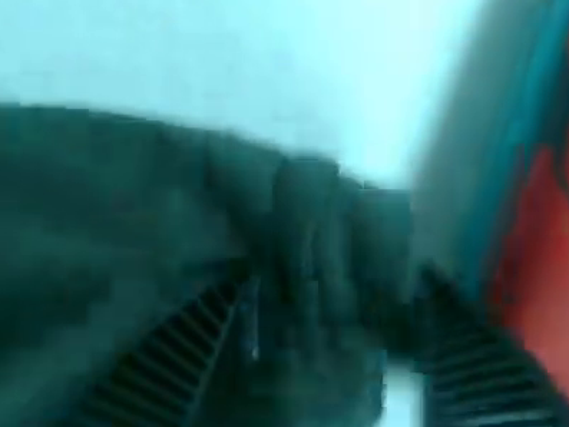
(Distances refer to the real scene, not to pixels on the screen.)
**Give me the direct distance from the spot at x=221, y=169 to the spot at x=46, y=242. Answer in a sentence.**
The actual distance between the spot at x=221, y=169 and the spot at x=46, y=242 is close to 4.2 cm.

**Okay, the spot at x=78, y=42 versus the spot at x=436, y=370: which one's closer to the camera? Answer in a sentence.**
Between the spot at x=78, y=42 and the spot at x=436, y=370, the one more in the foreground is the spot at x=436, y=370.

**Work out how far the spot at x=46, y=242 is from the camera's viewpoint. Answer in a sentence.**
Seen from the camera, the spot at x=46, y=242 lies at a depth of 14.5 cm.

